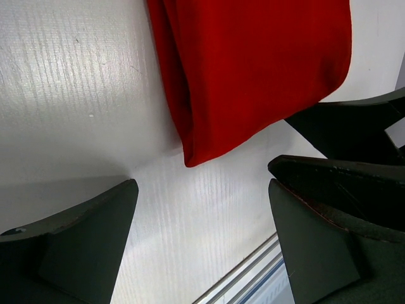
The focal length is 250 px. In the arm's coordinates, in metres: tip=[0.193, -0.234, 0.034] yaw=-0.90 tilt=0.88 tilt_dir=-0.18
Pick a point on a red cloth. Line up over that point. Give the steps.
Red cloth: at (253, 70)
Where the gripper would land: (172, 170)
Offset right in the picture ~ 0.036 m
Offset up in the picture ~ 0.065 m
Picture right, in the arm's axes = (cos(yaw), sin(yaw)) = (cos(-0.90), sin(-0.90)) = (0.622, -0.783)
Picture up, in the arm's axes = (-sin(yaw), cos(yaw)) = (0.783, 0.622)
Move = offset right * picture right + offset up * picture up = 0.036 * (0.622, -0.783) + 0.065 * (0.783, 0.622) = (0.073, 0.012) m
New position = tip + move = (0.193, -0.234) + (0.073, 0.012) = (0.266, -0.222) m
Length of the move = sqrt(0.073**2 + 0.012**2) = 0.074 m
Lined up already (within 0.02 m)? 0.074 >= 0.02, so no
